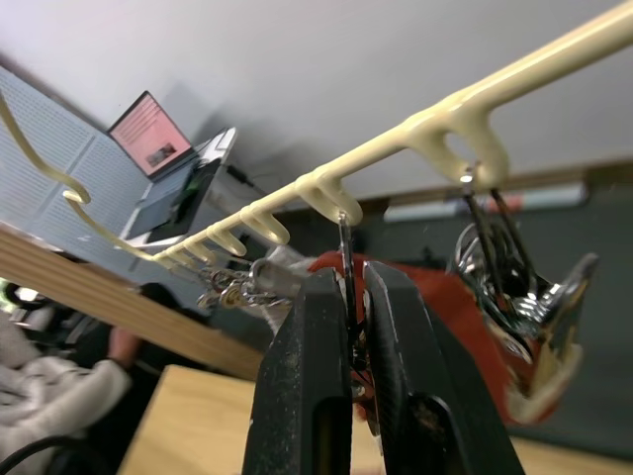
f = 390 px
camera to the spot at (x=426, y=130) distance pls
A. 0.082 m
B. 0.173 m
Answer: A.
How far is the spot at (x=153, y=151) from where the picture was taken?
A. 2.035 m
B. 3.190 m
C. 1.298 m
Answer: C.
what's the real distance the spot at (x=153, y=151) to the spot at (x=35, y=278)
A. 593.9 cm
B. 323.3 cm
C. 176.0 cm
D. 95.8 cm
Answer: D.
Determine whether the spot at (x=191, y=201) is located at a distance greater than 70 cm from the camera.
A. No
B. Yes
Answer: B.
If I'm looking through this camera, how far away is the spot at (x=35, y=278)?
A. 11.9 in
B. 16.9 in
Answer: B.
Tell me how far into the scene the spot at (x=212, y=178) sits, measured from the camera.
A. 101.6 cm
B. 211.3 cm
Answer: A.
